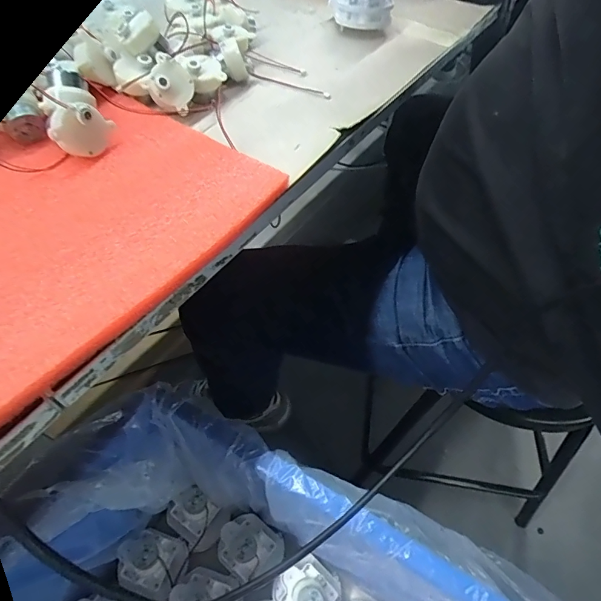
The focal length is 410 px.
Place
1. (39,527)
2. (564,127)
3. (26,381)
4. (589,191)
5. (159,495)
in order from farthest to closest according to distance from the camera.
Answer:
(159,495), (39,527), (564,127), (589,191), (26,381)

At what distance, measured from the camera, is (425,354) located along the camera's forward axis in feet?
1.41

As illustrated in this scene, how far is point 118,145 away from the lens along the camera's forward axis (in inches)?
10.78

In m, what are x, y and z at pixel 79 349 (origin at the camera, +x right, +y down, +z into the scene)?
(-0.100, 0.022, 0.186)

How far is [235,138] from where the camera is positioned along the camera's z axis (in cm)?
30.2

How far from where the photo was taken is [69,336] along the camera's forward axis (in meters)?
0.19

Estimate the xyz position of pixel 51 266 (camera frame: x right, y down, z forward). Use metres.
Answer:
(-0.128, -0.017, 0.212)

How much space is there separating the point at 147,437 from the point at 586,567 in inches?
35.35

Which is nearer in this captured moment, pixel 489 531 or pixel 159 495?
pixel 159 495

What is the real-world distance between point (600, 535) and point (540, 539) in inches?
4.38

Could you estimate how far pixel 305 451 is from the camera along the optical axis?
889mm

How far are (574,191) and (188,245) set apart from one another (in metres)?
0.22

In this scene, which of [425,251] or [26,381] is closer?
[26,381]

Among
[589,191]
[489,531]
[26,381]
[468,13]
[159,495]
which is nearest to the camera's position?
[26,381]

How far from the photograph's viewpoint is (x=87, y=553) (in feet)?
1.14

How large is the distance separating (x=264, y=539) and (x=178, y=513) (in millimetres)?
97

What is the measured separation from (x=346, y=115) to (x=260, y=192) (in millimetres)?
114

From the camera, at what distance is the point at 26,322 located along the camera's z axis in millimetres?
191

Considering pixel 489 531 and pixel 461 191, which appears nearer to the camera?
pixel 461 191

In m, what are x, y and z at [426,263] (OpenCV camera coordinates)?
(0.137, -0.040, 0.448)

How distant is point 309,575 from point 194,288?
0.34 m

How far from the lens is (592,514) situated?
32.22 inches

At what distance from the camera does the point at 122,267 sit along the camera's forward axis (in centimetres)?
21.3
